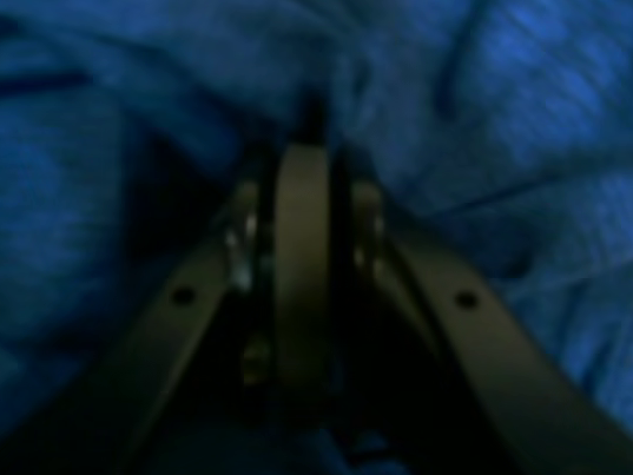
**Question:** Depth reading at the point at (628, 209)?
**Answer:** 4.9 in

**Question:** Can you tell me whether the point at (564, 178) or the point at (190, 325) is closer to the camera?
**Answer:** the point at (190, 325)

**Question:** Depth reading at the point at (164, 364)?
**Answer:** 2.8 in

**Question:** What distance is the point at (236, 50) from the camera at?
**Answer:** 4.5 in

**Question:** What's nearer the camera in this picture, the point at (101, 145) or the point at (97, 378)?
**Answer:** the point at (97, 378)

